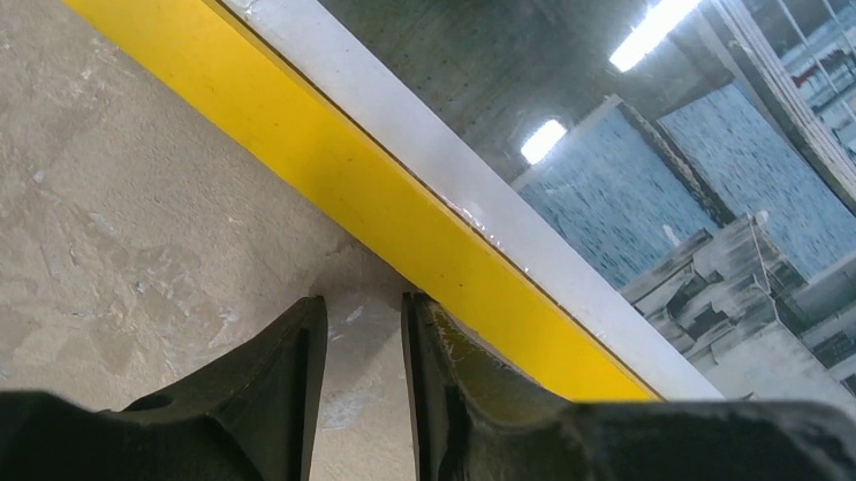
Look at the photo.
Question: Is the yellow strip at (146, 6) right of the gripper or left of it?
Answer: Left.

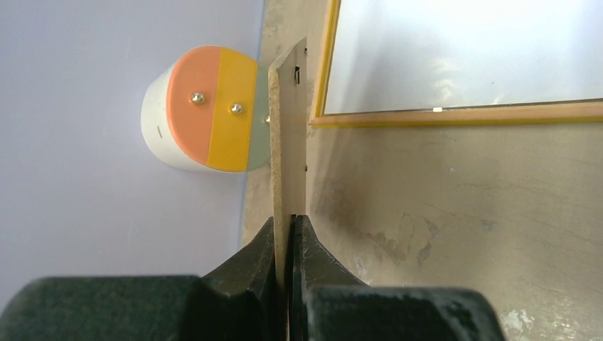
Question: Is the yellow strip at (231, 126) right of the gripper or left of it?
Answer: Left.

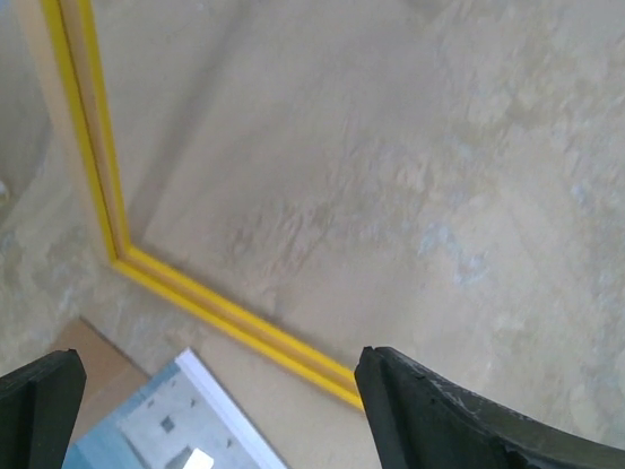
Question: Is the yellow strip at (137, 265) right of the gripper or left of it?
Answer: Left.

